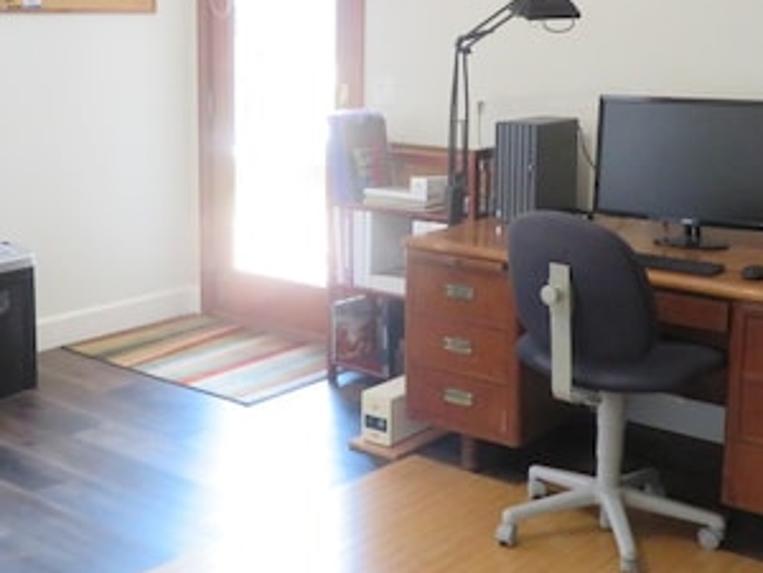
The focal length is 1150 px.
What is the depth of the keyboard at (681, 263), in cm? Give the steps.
Edge pixels: (639, 260), (724, 270)
Physical size ≈ 23.5 cm
Size in the image = √((724 − 639)² + (270 − 260)²) = 86 px
Depth = focal length × physical size ÷ size in the image = 1150 × 23.5 ÷ 86 = 314.2 cm
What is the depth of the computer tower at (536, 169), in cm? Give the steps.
Edge pixels: (508, 119), (508, 223)
Physical size ≈ 33.7 cm
Size in the image = 223 − 119 = 104 px
Depth = focal length × physical size ÷ size in the image = 1150 × 33.7 ÷ 104 = 372.6 cm
